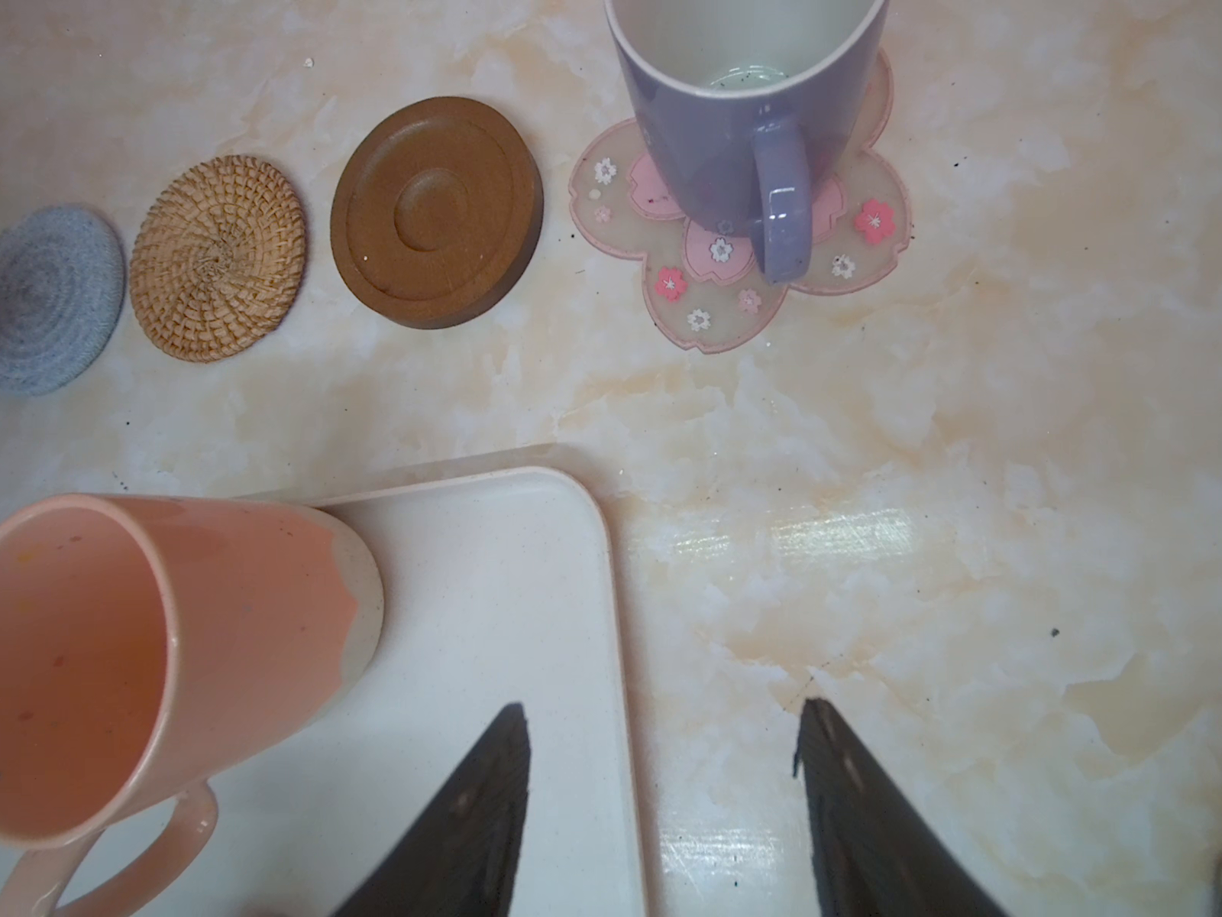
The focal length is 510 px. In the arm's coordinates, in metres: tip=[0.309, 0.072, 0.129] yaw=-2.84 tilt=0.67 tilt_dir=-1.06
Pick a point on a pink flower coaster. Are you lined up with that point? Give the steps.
Pink flower coaster: pixel (875, 217)
Spot straight below the gripper: (708, 636)
Error right in the image ≈ 0.075 m
Error up in the image ≈ 0.164 m
Image right, in the arm's axes = (cos(yaw), sin(yaw)) = (cos(-2.84), sin(-2.84)) = (-0.955, -0.297)
Image up, in the arm's axes = (-sin(yaw), cos(yaw)) = (0.297, -0.955)
Move = error right * image right + error up * image up = 0.075 * (-0.955, -0.297) + 0.164 * (0.297, -0.955) = (-0.023, -0.179) m
Target = tip + move = (0.309, 0.072) + (-0.023, -0.179) = (0.286, -0.107) m
Distance to move = sqrt((-0.023)^2 + (-0.179)^2) = 0.180 m
Lined up (within 0.02 m)? 0.180 >= 0.02, so no
